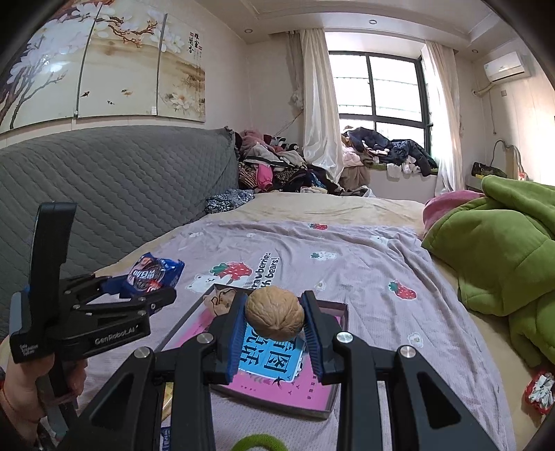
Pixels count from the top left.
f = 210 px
**Give me the range from the camera to pixel (191,118). Give it in cm.**
Around 140.5 cm.

**What distance separates the walnut at pixel (274,314) from the camera (cm)?**
Around 9.7 cm.

**How far from the walnut at pixel (274,314) is the grey headboard at pixel (121,187) (cm)?**
Around 96.8 cm.

**Which is further into the scene, pixel (298,134) or the grey headboard at pixel (121,187)?**
Pixel (298,134).

**With pixel (445,275) as zero, what's the depth of pixel (326,151) (cm)?**
Around 169.3 cm.

**What depth does the camera see pixel (126,198) at (cm)?**
Around 75.9 cm.

